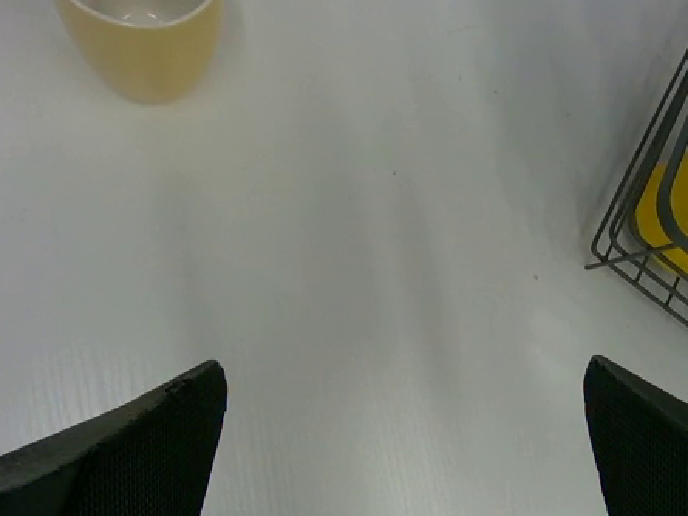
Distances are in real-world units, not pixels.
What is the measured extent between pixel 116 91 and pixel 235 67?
7.3 cm

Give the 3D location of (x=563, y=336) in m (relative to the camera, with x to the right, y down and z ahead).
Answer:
(0.153, 0.054, 0.408)

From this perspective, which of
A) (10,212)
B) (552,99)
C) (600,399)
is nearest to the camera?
(600,399)

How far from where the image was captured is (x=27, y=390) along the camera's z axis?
1.090ft

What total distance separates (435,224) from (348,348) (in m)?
0.102

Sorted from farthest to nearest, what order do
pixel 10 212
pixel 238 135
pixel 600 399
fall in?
pixel 238 135, pixel 10 212, pixel 600 399

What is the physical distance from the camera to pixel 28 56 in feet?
1.214

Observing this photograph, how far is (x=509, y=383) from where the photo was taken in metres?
0.391

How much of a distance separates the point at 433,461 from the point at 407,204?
0.546 feet

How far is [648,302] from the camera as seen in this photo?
0.428m

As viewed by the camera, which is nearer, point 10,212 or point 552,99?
point 10,212

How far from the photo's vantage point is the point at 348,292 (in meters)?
0.381

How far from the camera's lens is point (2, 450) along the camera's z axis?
324mm

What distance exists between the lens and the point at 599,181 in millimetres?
441

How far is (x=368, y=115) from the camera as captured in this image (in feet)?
1.346

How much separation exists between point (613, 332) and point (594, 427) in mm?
316

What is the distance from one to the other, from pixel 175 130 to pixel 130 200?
50 mm

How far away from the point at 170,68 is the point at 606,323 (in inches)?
12.80

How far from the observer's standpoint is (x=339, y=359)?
371mm

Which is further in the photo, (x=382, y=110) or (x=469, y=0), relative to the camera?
(x=469, y=0)

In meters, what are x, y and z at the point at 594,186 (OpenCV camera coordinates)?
(0.187, -0.054, 0.439)

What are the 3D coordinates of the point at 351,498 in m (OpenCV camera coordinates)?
(0.005, 0.144, 0.354)

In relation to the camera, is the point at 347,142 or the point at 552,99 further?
the point at 552,99
